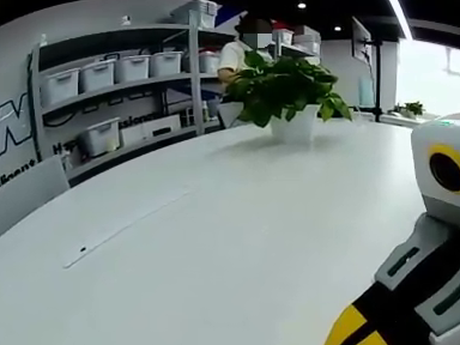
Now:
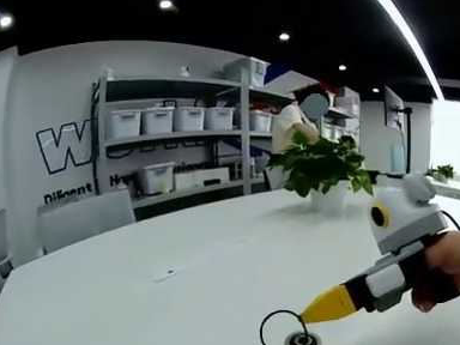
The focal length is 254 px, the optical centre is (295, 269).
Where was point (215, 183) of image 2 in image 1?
[165, 133]
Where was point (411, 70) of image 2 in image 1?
[379, 8]
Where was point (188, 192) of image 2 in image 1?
[136, 146]
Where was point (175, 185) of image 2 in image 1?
[122, 141]
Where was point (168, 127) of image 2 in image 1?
[109, 81]
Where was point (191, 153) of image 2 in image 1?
[137, 106]
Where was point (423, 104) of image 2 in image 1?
[389, 43]
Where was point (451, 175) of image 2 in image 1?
[419, 112]
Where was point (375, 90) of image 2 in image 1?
[337, 28]
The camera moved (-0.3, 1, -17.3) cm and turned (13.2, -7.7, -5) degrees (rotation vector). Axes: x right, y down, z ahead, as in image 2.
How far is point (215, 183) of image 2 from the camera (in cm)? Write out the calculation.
In image 1: (165, 133)
Lens distortion: too large to triangulate
Estimated depth ≈ 245.0 cm
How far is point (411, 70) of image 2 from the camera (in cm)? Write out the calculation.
In image 1: (379, 8)
Lens distortion: too large to triangulate
Estimated depth ≈ 340.2 cm
